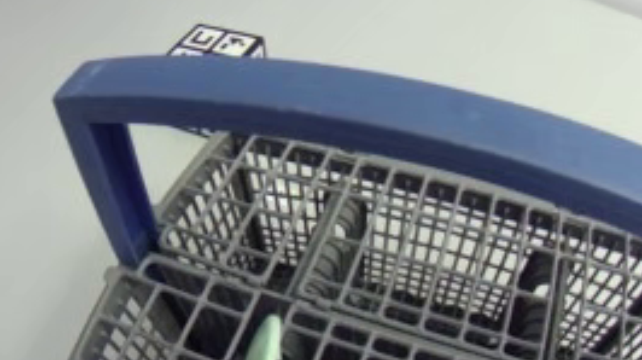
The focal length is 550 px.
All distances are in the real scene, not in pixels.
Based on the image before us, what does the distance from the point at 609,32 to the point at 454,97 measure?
1.597 ft

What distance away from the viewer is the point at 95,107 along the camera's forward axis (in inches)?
5.10

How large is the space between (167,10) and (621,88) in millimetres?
448

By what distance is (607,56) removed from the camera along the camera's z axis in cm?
46.4

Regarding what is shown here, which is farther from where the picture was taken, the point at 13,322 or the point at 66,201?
the point at 66,201

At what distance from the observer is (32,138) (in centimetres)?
42.6

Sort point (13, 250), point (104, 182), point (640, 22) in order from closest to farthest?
point (104, 182)
point (13, 250)
point (640, 22)

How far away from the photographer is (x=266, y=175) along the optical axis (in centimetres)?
22.7

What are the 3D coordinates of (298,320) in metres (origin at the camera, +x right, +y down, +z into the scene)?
(-0.007, 0.045, 0.172)

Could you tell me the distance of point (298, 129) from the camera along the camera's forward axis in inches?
4.38

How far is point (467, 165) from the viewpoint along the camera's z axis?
0.10 metres

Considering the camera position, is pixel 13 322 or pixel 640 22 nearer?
pixel 13 322

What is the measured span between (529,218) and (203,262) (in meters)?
0.13

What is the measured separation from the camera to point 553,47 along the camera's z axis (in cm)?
47.3

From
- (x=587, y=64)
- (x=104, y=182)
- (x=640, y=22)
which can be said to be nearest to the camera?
(x=104, y=182)

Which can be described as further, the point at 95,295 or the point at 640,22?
the point at 640,22

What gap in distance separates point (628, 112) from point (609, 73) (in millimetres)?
50

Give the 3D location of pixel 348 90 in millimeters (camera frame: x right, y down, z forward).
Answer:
(6, -18, 111)

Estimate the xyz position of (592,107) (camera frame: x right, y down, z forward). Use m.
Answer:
(0.228, -0.064, 0.419)

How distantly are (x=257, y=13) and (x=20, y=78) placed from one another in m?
0.25

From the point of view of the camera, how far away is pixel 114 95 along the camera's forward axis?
4.90 inches

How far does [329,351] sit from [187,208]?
8.6 centimetres

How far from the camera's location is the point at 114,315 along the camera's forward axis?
171 millimetres
